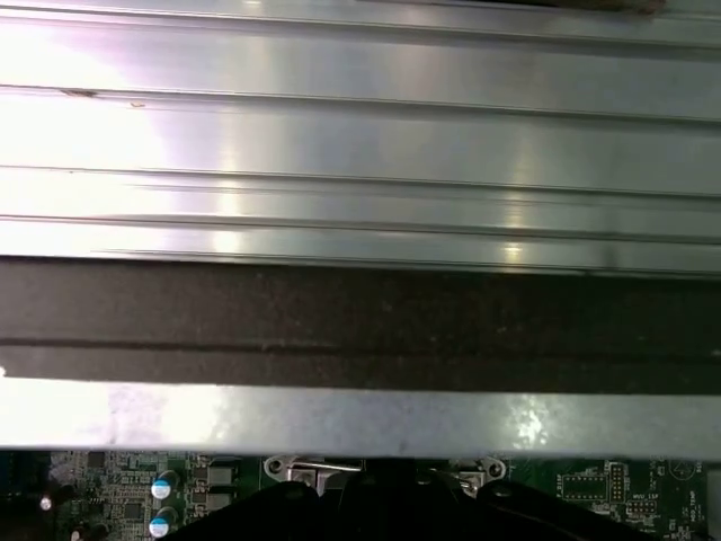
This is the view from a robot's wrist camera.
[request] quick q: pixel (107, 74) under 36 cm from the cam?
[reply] yes
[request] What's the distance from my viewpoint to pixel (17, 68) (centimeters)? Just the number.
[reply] 21.6
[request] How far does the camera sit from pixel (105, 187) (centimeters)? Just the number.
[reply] 22.3
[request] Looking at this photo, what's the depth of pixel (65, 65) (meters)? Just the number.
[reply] 0.218
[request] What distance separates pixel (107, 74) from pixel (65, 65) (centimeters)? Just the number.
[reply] 2.0
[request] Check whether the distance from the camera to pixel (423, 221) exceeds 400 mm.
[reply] no
